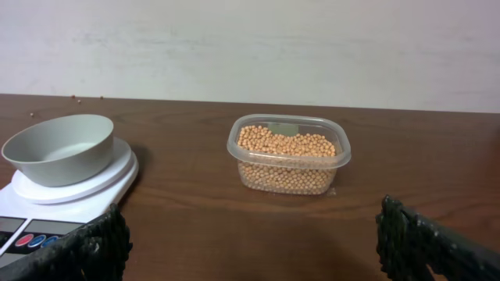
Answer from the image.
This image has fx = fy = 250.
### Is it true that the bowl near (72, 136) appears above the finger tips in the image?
yes

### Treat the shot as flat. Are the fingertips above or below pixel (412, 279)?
above

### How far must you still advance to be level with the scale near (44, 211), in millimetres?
155 mm

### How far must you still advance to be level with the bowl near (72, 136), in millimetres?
258 mm

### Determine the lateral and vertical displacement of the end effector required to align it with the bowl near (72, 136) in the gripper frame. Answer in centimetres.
25.5 cm to the left, 7.6 cm down

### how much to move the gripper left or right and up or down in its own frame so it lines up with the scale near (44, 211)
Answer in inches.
9.3 in to the left, 4.9 in down

